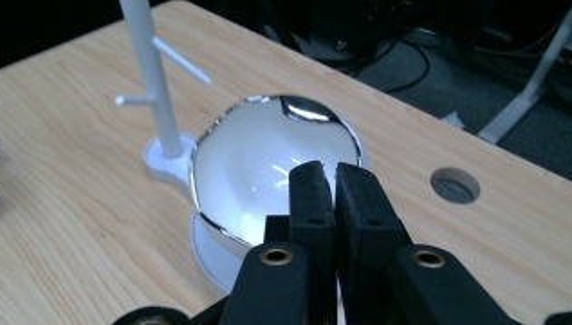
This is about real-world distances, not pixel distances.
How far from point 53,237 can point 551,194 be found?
0.477 meters

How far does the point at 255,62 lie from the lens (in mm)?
549

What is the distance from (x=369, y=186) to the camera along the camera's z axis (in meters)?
0.096

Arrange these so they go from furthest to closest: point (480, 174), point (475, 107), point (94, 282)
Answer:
point (475, 107)
point (480, 174)
point (94, 282)

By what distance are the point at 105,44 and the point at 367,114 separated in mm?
394

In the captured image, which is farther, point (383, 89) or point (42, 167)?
point (383, 89)

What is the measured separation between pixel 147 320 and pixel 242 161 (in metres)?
0.262

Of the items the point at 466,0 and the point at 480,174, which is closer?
the point at 480,174

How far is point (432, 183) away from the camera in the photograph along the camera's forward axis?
399 mm

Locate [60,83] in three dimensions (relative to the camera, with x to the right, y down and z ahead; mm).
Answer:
(-290, -101, 514)

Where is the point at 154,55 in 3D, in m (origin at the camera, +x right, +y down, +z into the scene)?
(-0.106, -0.086, 0.323)

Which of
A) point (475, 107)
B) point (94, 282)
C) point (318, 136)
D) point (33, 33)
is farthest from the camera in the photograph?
point (475, 107)

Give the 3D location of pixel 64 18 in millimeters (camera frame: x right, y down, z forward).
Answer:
(-592, -382, 1077)

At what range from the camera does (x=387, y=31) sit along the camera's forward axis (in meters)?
1.768

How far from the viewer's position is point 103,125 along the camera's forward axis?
1.500 ft

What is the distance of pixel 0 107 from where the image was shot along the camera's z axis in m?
0.482

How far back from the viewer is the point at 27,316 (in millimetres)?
299

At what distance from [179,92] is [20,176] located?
196 millimetres

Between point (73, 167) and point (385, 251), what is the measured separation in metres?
0.412

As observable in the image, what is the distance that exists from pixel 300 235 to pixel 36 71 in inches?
22.93

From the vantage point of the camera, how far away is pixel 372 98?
49.1 centimetres

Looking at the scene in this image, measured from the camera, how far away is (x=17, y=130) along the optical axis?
45.2 cm
